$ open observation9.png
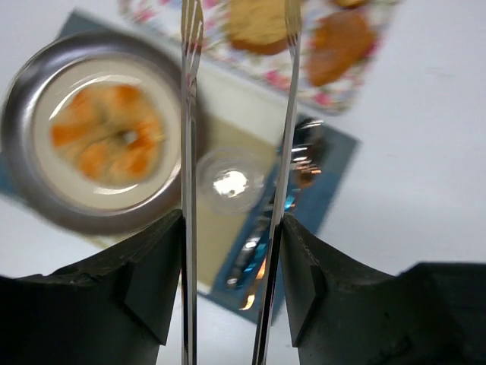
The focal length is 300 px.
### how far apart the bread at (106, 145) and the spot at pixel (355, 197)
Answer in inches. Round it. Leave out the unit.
11

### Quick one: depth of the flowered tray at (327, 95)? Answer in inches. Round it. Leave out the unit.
14

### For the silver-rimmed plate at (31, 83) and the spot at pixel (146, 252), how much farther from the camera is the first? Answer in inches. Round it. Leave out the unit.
9

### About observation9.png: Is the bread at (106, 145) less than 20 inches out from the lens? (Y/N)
Y

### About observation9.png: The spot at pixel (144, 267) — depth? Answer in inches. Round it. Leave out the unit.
4

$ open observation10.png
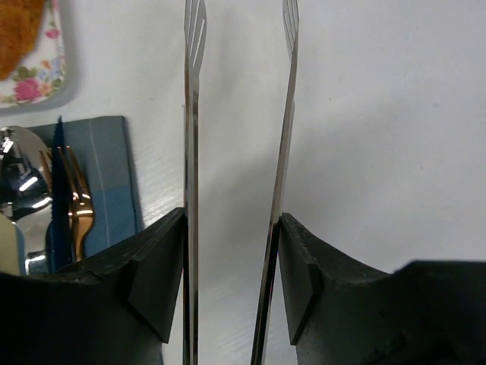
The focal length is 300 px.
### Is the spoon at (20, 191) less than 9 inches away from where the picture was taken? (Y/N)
Y

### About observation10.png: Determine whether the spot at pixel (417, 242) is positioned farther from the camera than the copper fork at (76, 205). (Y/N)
Y

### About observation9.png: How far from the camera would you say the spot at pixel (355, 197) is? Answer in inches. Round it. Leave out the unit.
14

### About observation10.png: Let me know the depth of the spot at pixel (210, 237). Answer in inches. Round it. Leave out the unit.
8

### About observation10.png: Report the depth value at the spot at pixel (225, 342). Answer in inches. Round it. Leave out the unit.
8

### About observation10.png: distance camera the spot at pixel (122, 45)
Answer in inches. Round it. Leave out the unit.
8

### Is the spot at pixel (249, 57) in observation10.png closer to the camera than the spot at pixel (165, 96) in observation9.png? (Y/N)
Y

